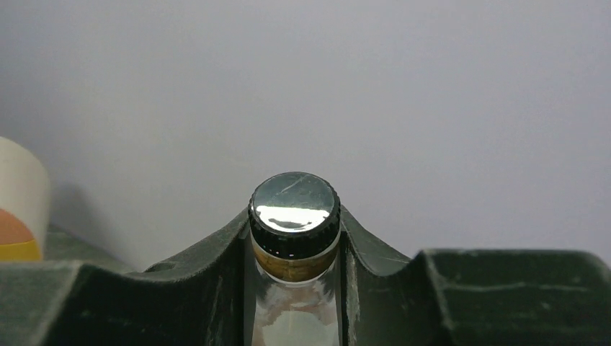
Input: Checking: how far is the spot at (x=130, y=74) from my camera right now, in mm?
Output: 479 mm.
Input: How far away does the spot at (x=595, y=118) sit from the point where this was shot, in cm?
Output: 34 cm.
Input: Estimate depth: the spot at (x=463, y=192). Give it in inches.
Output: 16 in.
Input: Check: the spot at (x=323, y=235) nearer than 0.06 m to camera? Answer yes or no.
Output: No.
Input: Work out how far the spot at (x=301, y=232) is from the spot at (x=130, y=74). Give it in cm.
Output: 50 cm.
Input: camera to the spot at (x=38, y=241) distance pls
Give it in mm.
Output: 419 mm.
